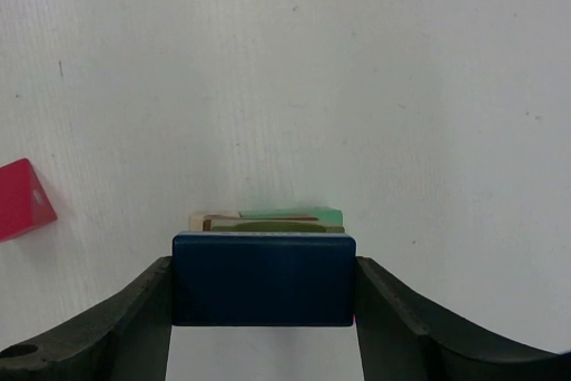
> Tell me the sideways distance I'd have to cover to line up with the blue block. (in cm)
Left: 1.1 centimeters.
